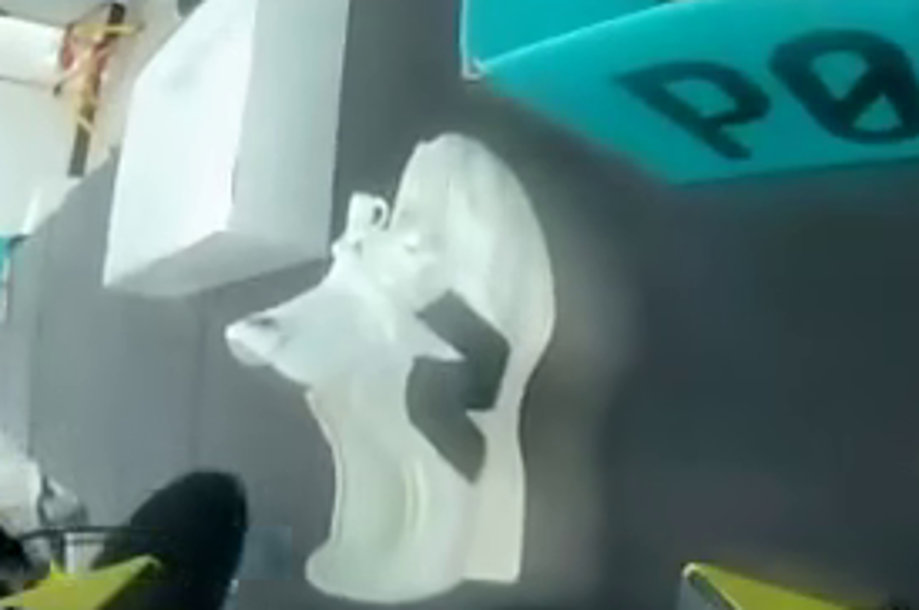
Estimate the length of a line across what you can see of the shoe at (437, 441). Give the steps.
Actual span ≈ 24.6 cm
Endpoints: (355, 197), (484, 578)
Span in the image = √((484 − 355)² + (578 − 197)²) = 402 px
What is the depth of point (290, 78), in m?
0.593
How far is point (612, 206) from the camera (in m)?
0.394
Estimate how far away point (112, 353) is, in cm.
111.1
